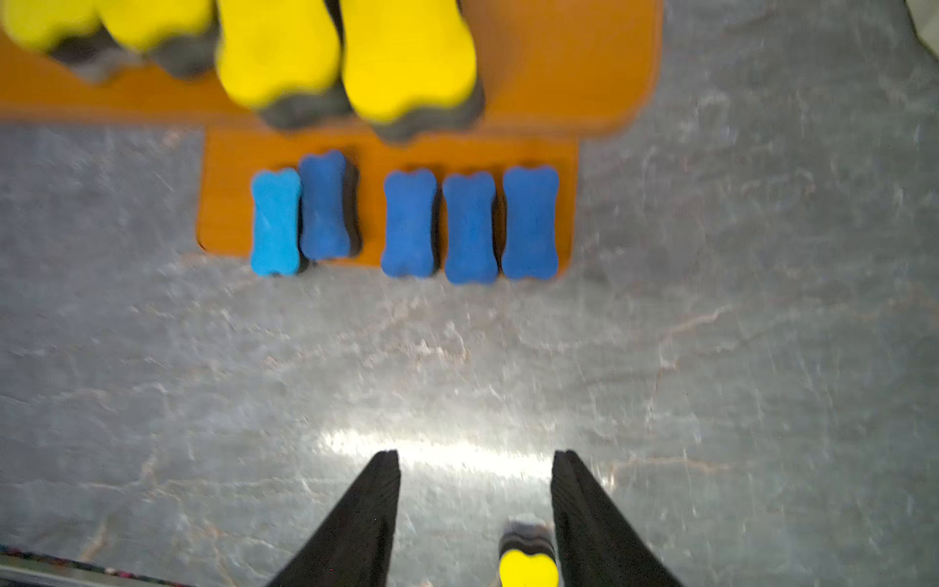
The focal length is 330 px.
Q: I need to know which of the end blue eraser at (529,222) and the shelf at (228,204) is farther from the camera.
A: The shelf, I'd say.
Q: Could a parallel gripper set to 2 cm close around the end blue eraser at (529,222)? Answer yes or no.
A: No
